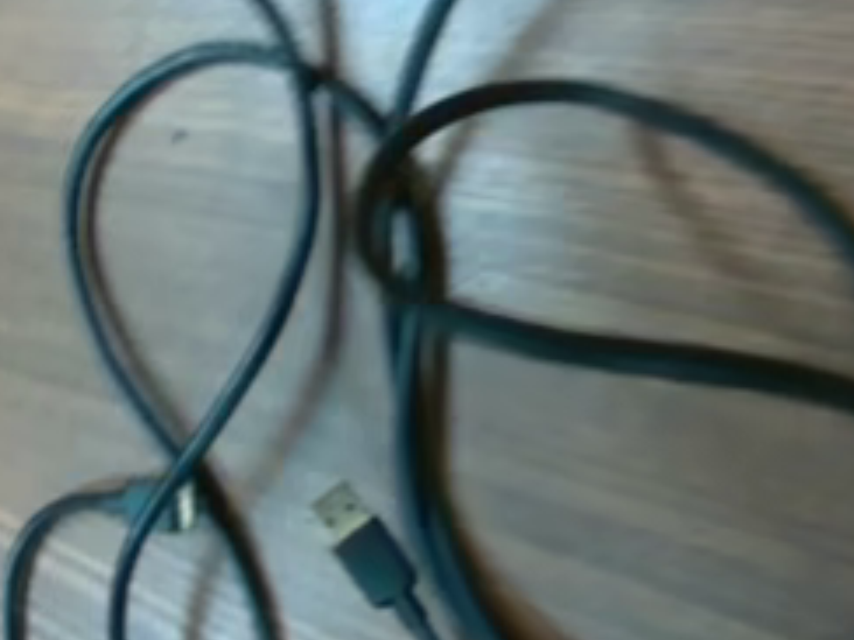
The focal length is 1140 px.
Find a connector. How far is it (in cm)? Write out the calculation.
Location: (365, 547)
Edge pixels: (330, 494), (398, 596)
Size in pixels = sqrt((398 - 330)^2 + (596 - 494)^2) = 123 px
Actual size: about 3.3 cm
Distance = focal length * actual size / size in pixels = 1140 * 3.3 / 123 = 30.6 cm
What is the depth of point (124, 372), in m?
0.36
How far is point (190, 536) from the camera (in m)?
0.34
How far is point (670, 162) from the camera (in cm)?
25.0
